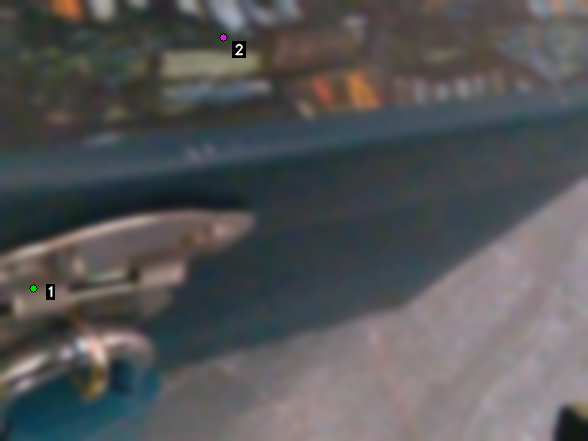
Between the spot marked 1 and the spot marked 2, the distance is 0.026 m.
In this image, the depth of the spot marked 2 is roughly 0.060 m.
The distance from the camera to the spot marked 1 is 0.061 m.
